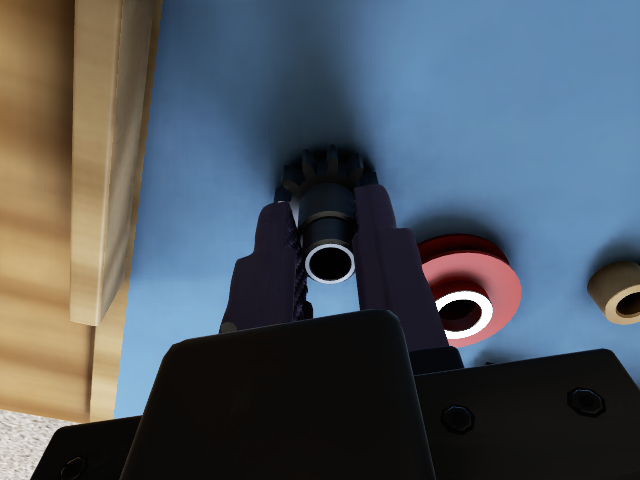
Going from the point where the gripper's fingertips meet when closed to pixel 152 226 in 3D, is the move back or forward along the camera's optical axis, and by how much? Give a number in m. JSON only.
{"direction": "forward", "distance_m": 0.028}

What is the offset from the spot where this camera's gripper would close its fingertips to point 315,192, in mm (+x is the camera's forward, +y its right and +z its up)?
(-1, -5, 12)

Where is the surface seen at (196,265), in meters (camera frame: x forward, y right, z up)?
(0.198, -0.055, -0.011)

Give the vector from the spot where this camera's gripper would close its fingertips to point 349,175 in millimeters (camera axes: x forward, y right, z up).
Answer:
(1, 7, 18)

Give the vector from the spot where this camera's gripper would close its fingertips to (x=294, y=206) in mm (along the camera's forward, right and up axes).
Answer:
(9, -13, 8)

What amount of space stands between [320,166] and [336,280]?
1.82 inches

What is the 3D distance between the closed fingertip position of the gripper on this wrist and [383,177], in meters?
0.033

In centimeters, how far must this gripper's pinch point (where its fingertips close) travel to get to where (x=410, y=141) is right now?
4.5

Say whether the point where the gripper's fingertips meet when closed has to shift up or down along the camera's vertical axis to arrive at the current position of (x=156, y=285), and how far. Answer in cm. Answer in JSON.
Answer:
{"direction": "down", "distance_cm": 2.6}

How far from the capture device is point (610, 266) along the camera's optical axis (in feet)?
0.648

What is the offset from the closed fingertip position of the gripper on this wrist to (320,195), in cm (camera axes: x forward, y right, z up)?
(-0.4, -0.3, 1.1)

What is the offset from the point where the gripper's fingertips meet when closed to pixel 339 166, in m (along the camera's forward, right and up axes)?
(0.008, 0.004, 0.023)

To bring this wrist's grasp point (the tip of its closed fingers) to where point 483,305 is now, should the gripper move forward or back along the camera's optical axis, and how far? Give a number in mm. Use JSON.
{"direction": "forward", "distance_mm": 26}

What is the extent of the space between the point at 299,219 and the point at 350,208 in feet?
0.059

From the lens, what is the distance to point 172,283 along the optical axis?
0.670ft

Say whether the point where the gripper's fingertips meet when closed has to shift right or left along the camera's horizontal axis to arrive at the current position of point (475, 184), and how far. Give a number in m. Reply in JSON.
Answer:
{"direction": "right", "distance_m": 0.058}

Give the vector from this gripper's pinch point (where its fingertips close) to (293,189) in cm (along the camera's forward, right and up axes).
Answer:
(0.4, -1.3, 1.4)

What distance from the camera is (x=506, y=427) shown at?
62 millimetres

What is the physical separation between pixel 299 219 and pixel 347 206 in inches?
0.67

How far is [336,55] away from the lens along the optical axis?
14.8cm
